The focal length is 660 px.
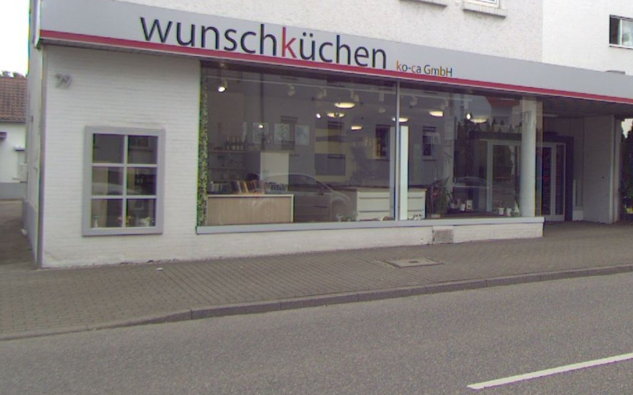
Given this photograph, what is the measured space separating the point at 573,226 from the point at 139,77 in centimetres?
963

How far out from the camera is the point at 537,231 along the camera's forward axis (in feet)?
43.1

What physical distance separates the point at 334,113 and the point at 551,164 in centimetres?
752

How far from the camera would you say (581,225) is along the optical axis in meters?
14.7

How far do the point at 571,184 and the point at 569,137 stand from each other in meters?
1.31

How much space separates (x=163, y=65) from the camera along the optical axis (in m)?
10.2

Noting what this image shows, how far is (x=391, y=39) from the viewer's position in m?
11.2

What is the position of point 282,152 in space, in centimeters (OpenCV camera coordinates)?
(-77, -105, 1642)

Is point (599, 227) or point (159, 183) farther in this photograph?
point (599, 227)

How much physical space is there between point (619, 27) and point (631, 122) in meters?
16.8

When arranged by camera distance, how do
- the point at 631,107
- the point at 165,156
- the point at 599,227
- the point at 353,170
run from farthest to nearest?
the point at 353,170 → the point at 631,107 → the point at 599,227 → the point at 165,156

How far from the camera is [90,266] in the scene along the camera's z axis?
9615 mm

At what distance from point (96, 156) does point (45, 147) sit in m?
0.81

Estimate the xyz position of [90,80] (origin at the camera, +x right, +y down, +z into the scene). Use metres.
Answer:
(-3.14, -1.61, 9.85)

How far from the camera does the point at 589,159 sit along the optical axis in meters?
17.5

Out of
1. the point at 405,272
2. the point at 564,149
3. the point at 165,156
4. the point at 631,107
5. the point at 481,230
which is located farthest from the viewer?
the point at 564,149

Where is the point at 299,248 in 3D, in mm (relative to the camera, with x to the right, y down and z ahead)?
(-242, 799, 11018)

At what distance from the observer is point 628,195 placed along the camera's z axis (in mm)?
16963

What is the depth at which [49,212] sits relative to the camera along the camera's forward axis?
9.74 m

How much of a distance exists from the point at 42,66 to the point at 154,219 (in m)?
2.52

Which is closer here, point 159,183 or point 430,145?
point 159,183

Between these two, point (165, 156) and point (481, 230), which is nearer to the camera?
point (165, 156)

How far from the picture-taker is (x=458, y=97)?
1398 cm
